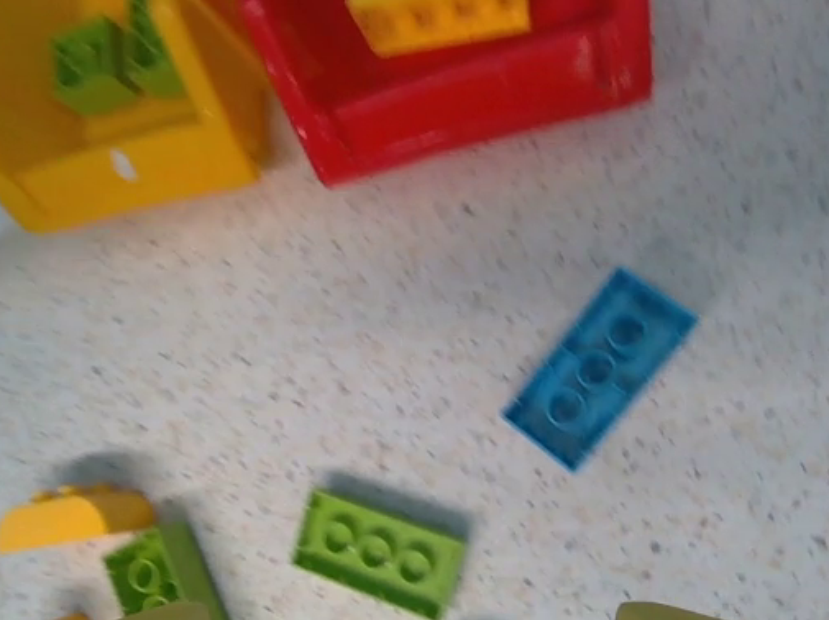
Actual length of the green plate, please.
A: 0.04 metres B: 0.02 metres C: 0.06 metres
C
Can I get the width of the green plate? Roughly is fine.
0.03 metres.
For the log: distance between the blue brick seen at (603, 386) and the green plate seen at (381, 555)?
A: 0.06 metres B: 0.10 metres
B
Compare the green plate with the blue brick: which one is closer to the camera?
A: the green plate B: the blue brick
B
